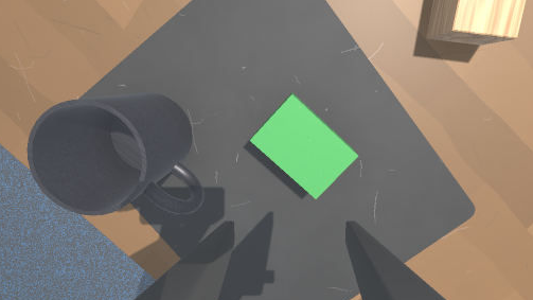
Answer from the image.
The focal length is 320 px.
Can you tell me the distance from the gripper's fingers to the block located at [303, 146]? approx. 4.6 in
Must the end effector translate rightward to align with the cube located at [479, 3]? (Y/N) Y
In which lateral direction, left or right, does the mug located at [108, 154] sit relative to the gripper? left
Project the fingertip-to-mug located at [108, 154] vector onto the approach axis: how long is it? approx. 5.4 in
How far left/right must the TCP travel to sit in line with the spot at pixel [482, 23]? right 5.3 in
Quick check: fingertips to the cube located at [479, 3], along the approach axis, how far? approx. 4.1 in
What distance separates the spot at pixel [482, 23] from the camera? approx. 8.9 in
